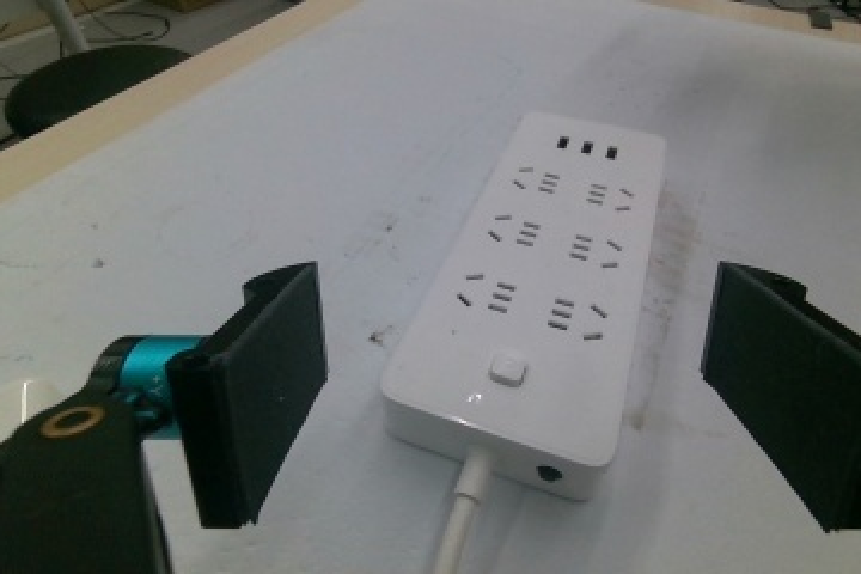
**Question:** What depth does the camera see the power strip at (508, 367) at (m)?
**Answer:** around 0.191 meters

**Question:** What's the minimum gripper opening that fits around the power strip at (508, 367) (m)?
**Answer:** around 0.083 meters

